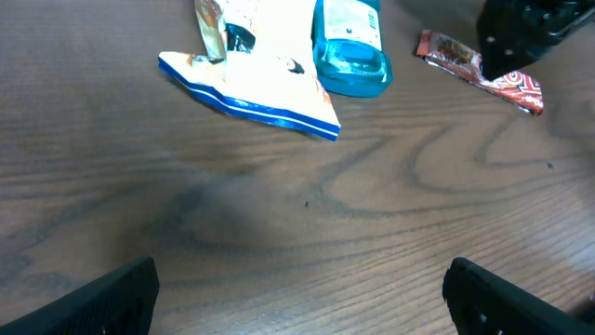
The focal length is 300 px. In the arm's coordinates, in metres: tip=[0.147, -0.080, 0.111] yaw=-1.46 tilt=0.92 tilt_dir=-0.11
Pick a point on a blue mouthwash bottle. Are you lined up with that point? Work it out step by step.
Blue mouthwash bottle: at (351, 61)
Where the gripper would land if lowered vertically: (246, 292)
Offset right in the picture: about 0.071 m
Offset up in the picture: about 0.189 m
Picture right, in the arm's axes = (cos(yaw), sin(yaw)) = (cos(-1.46), sin(-1.46)) = (0.111, -0.994)
Picture up, in the arm's axes = (-sin(yaw), cos(yaw)) = (0.994, 0.111)
Move = offset right * picture right + offset up * picture up = 0.071 * (0.111, -0.994) + 0.189 * (0.994, 0.111) = (0.196, -0.050) m
Target = tip + move = (0.147, -0.080) + (0.196, -0.050) = (0.343, -0.130) m
Length of the move = sqrt(0.196^2 + (-0.050)^2) = 0.202 m
Lined up (within 0.02 m)? 0.202 >= 0.02, so no
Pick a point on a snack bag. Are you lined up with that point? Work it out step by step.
Snack bag: at (253, 79)
Where the gripper would land if lowered vertically: (246, 292)
Offset right in the picture: about -0.014 m (measured parallel to the ground, though from here the point appears right of the landing spot)
Offset up in the picture: about 0.138 m
Picture right, in the arm's axes = (cos(yaw), sin(yaw)) = (cos(-1.46), sin(-1.46)) = (0.111, -0.994)
Picture up, in the arm's axes = (-sin(yaw), cos(yaw)) = (0.994, 0.111)
Move = offset right * picture right + offset up * picture up = -0.014 * (0.111, -0.994) + 0.138 * (0.994, 0.111) = (0.136, 0.029) m
Target = tip + move = (0.147, -0.080) + (0.136, 0.029) = (0.283, -0.051) m
Length of the move = sqrt(0.136^2 + 0.029^2) = 0.139 m
Lined up (within 0.02 m)? 0.139 >= 0.02, so no
